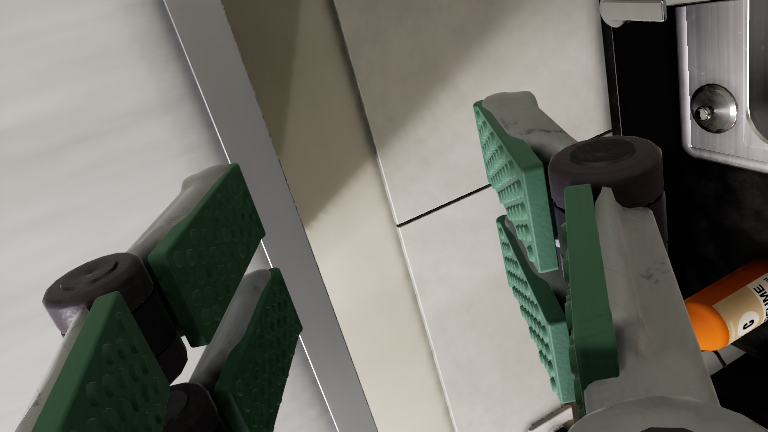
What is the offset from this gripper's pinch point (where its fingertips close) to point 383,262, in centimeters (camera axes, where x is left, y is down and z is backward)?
(-0.1, 5.0, -58.6)

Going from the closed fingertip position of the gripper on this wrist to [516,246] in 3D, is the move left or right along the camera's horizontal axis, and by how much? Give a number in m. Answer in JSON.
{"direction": "right", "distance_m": 0.031}

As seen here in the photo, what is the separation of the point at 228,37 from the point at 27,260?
0.436 feet

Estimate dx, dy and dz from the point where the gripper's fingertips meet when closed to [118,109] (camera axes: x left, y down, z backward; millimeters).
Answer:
(115, -56, -119)

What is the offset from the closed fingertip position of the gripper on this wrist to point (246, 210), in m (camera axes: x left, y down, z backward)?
(0.032, -0.010, -0.007)

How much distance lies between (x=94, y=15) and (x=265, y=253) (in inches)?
5.22

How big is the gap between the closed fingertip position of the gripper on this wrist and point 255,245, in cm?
3.1

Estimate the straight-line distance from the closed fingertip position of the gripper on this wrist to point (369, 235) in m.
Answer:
0.567

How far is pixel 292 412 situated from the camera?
0.330 metres

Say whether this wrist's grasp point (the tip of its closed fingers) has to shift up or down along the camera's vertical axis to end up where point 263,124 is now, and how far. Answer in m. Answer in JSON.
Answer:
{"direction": "up", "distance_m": 0.051}

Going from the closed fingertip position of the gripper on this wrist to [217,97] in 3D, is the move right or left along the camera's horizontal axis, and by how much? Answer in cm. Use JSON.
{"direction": "left", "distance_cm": 7.1}

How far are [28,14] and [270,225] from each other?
13.0 cm

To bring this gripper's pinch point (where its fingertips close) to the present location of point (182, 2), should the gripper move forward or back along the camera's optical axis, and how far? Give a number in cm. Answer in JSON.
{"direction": "forward", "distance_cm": 10.1}

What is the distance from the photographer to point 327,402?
31.6 centimetres

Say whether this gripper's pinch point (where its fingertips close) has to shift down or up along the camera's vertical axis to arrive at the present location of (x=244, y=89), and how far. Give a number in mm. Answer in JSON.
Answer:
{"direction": "up", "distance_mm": 65}

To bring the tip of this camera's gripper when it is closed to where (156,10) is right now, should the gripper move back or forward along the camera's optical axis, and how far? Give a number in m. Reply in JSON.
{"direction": "forward", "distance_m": 0.114}

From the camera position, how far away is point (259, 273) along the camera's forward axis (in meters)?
0.145

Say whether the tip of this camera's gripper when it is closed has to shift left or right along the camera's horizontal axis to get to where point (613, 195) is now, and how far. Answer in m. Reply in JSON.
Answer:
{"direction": "right", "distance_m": 0.032}

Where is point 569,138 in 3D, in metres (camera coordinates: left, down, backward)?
(-0.031, -0.013, -0.096)

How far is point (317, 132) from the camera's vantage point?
2.071ft
